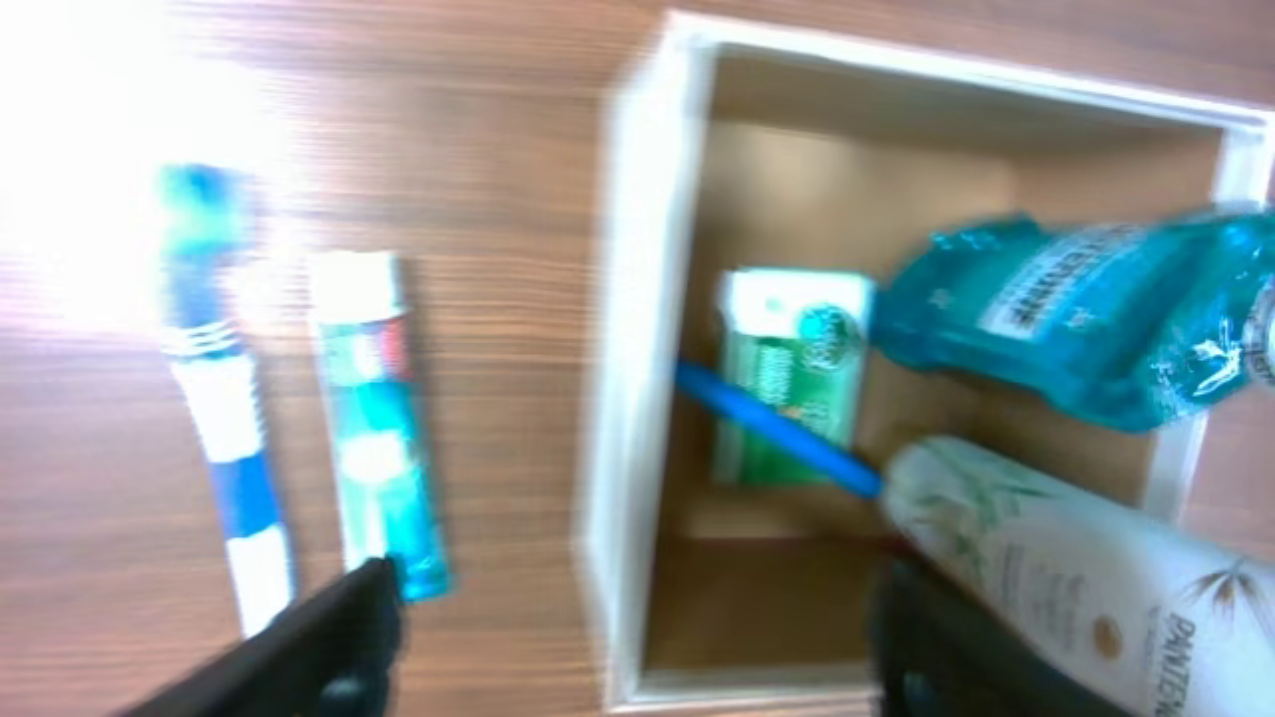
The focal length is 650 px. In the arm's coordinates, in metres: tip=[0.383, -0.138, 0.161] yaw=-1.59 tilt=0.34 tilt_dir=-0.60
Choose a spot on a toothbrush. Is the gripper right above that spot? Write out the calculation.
Toothbrush: pixel (210, 359)
Spot straight below the gripper: (556, 367)
Error right in the image ~ -0.130 m
Error up in the image ~ 0.006 m
Image right, in the arm's axes = (cos(yaw), sin(yaw)) = (cos(-1.59), sin(-1.59)) = (-0.019, -1.000)
Image up, in the arm's axes = (-sin(yaw), cos(yaw)) = (1.000, -0.019)
Move = error right * image right + error up * image up = -0.130 * (-0.019, -1.000) + 0.006 * (1.000, -0.019) = (0.008, 0.130) m
New position = tip + move = (0.383, -0.138) + (0.008, 0.130) = (0.391, -0.008) m
Length of the move = sqrt(0.008**2 + 0.130**2) = 0.130 m
Lined up (within 0.02 m)? 0.130 >= 0.02, so no
